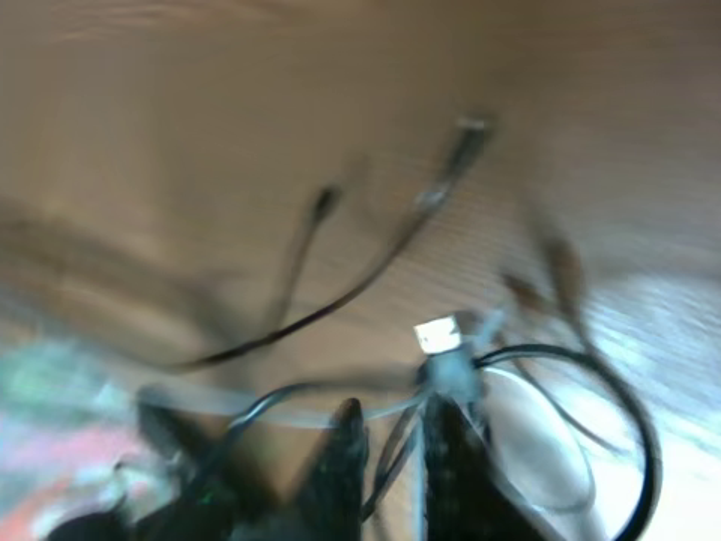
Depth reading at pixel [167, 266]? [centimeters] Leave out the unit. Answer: 49.4
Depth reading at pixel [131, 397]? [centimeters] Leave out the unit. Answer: 64.5
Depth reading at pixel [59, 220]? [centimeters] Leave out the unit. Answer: 74.4
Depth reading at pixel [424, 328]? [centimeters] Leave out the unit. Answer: 26.5
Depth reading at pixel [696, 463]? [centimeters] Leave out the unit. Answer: 17.9
